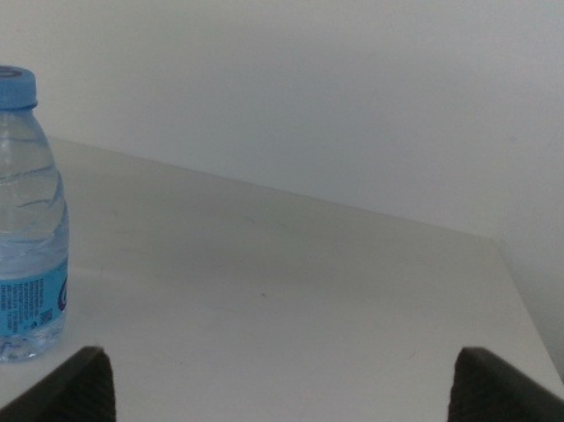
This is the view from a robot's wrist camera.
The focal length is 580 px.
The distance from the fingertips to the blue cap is 23.4 cm.
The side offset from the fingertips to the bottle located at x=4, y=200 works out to 13.8 cm left.
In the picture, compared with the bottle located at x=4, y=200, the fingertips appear lower.
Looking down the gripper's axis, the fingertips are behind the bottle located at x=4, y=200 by 18.8 cm.
